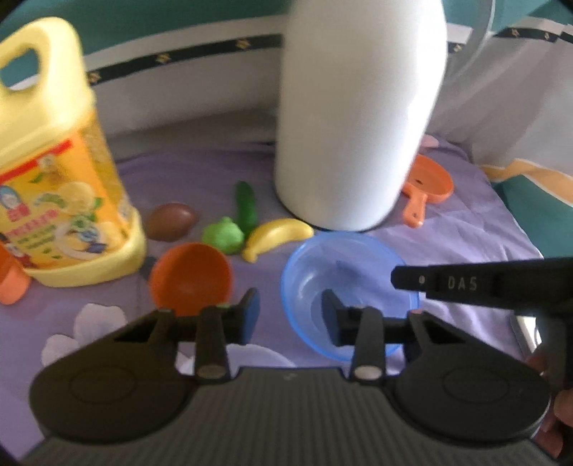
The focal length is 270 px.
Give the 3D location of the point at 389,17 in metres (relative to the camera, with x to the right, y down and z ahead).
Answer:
(0.068, -0.142, 0.126)

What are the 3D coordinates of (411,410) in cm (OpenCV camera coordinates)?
(2.7, 3.9, 4.3)

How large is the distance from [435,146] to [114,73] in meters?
0.477

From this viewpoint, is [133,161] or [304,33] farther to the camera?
[133,161]

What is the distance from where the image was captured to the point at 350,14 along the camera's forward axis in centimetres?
13.1

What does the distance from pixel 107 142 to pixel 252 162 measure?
197 millimetres

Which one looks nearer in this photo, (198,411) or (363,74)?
(198,411)

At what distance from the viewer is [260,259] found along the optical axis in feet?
0.784

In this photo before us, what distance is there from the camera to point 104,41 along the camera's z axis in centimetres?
19.4

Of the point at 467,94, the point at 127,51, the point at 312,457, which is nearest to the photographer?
the point at 312,457

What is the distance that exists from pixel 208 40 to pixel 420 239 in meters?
0.327

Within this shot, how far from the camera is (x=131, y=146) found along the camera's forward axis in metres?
0.289

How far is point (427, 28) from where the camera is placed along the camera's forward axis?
131 mm

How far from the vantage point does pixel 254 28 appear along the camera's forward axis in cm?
23.3

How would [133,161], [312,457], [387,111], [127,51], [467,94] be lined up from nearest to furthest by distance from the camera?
1. [312,457]
2. [387,111]
3. [127,51]
4. [133,161]
5. [467,94]

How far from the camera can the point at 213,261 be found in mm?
206

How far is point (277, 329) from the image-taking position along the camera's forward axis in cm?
20.3

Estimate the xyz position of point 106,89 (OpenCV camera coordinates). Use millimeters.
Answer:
(-217, -168, 229)

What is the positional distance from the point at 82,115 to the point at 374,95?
0.658 ft

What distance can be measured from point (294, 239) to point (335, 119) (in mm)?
117

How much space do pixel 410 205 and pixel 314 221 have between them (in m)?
0.114

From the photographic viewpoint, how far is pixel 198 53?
0.786 ft
